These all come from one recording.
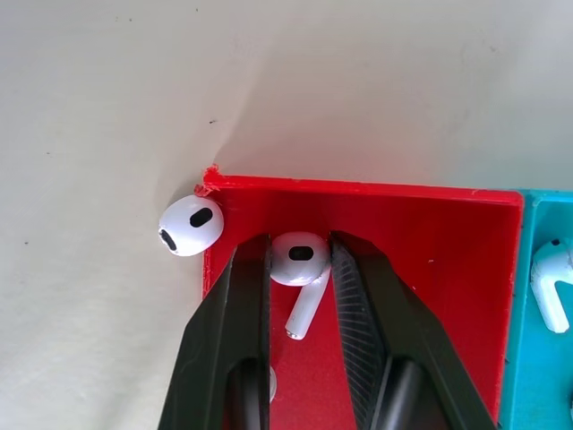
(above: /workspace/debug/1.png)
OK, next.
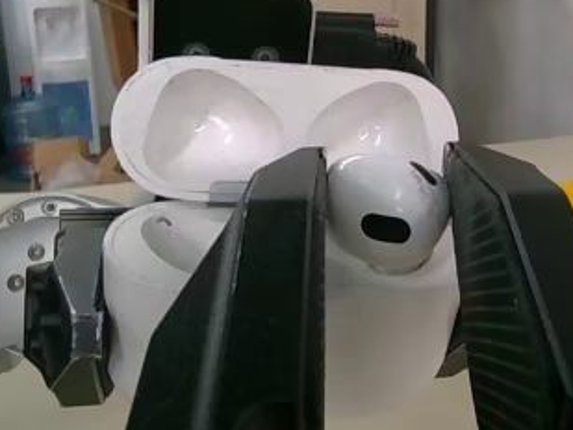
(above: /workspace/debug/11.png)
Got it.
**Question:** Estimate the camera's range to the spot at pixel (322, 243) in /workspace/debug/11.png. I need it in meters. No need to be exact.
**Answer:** roughly 0.07 m

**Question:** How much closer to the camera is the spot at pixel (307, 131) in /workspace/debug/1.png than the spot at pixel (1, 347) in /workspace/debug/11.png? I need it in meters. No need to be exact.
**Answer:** 0.14 m

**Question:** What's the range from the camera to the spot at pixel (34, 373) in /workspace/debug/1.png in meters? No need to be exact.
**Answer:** roughly 0.11 m

